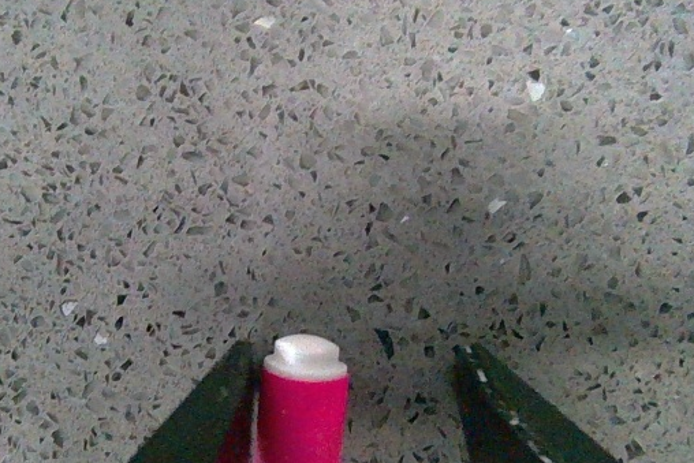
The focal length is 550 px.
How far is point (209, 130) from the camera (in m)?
0.104
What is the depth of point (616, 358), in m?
0.099
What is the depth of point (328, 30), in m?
0.102
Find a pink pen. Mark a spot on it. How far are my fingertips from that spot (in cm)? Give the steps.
Where the fingertips would meet: pixel (344, 362), depth ≈ 10.0 cm
Pink pen: pixel (305, 380), depth ≈ 8.9 cm
Forward = object depth - fingertip depth = 8.9 - 10.0 = -1.1 cm
Right of the fingertips ≈ -0.7 cm
Down from the fingertips ≈ 0.0 cm
Straight-line distance = √(forward² + right² + down²) = √((-1.1)² + (-0.7)² + 0.0²) = 1.3 cm
